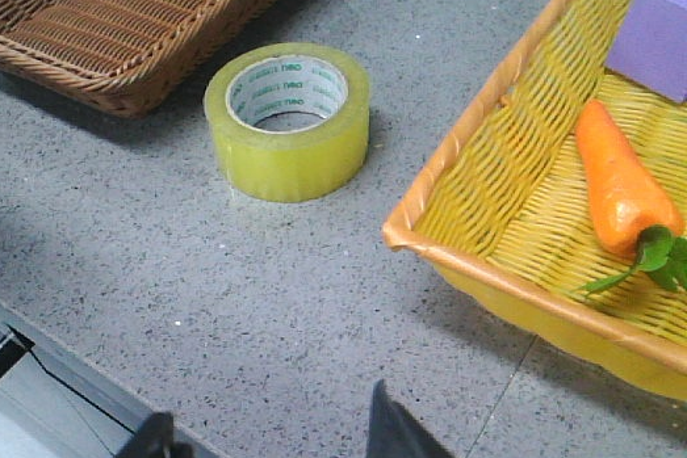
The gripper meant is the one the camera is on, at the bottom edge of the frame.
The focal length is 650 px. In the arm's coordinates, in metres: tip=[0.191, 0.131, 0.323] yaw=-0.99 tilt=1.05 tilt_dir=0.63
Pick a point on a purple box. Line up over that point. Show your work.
Purple box: at (650, 45)
Where the gripper would land: below the picture
Error right in the picture: about 0.239 m
Error up in the picture: about 0.339 m
Picture right, in the arm's axes = (cos(yaw), sin(yaw)) = (cos(-0.99), sin(-0.99)) = (0.549, -0.836)
Picture up, in the arm's axes = (-sin(yaw), cos(yaw)) = (0.836, 0.549)
Move = error right * picture right + error up * picture up = 0.239 * (0.549, -0.836) + 0.339 * (0.836, 0.549) = (0.415, -0.014) m
Goal = tip + move = (0.191, 0.131) + (0.415, -0.014) = (0.606, 0.117) m
Length of the move = sqrt(0.415^2 + (-0.014)^2) = 0.415 m
Lined up before the move (within 0.02 m)? 0.415 >= 0.02, so no
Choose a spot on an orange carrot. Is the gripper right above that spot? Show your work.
Orange carrot: at (627, 201)
Where the gripper would land: below the picture
Error right in the picture: about 0.174 m
Error up in the picture: about 0.198 m
Picture right, in the arm's axes = (cos(yaw), sin(yaw)) = (cos(-0.99), sin(-0.99)) = (0.549, -0.836)
Picture up, in the arm's axes = (-sin(yaw), cos(yaw)) = (0.836, 0.549)
Move = error right * picture right + error up * picture up = 0.174 * (0.549, -0.836) + 0.198 * (0.836, 0.549) = (0.261, -0.037) m
Goal = tip + move = (0.191, 0.131) + (0.261, -0.037) = (0.452, 0.094) m
Length of the move = sqrt(0.261^2 + (-0.037)^2) = 0.264 m
Lined up (within 0.02 m)? 0.264 >= 0.02, so no
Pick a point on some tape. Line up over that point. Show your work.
Tape: at (290, 166)
Where the gripper would land: below the picture
Error right in the picture: about -0.001 m
Error up in the picture: about 0.268 m
Picture right, in the arm's axes = (cos(yaw), sin(yaw)) = (cos(-0.99), sin(-0.99)) = (0.549, -0.836)
Picture up, in the arm's axes = (-sin(yaw), cos(yaw)) = (0.836, 0.549)
Move = error right * picture right + error up * picture up = -0.001 * (0.549, -0.836) + 0.268 * (0.836, 0.549) = (0.223, 0.148) m
Goal = tip + move = (0.191, 0.131) + (0.223, 0.148) = (0.414, 0.279) m
Length of the move = sqrt(0.223^2 + 0.148^2) = 0.268 m
Lined up before the move (within 0.02 m)? 0.268 >= 0.02, so no
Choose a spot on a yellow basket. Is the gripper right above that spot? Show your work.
Yellow basket: at (493, 209)
Where the gripper would land: below the picture
Error right in the picture: about 0.113 m
Error up in the picture: about 0.218 m
Picture right, in the arm's axes = (cos(yaw), sin(yaw)) = (cos(-0.99), sin(-0.99)) = (0.549, -0.836)
Picture up, in the arm's axes = (-sin(yaw), cos(yaw)) = (0.836, 0.549)
Move = error right * picture right + error up * picture up = 0.113 * (0.549, -0.836) + 0.218 * (0.836, 0.549) = (0.244, 0.025) m
Goal = tip + move = (0.191, 0.131) + (0.244, 0.025) = (0.435, 0.156) m
Length of the move = sqrt(0.244^2 + 0.025^2) = 0.245 m
Lined up (within 0.02 m)? 0.245 >= 0.02, so no
